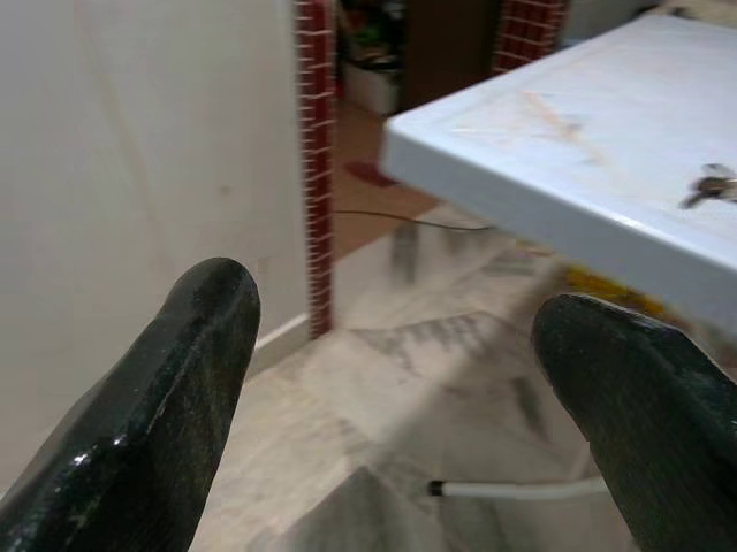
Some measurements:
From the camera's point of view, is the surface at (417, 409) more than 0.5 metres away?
yes
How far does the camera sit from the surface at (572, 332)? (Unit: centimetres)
9.3 centimetres
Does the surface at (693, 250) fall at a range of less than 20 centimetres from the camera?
no
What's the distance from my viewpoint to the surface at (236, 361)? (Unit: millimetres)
89 millimetres
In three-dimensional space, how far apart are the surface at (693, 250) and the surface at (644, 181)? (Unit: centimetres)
8.5 centimetres
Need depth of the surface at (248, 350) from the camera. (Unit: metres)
0.097 metres
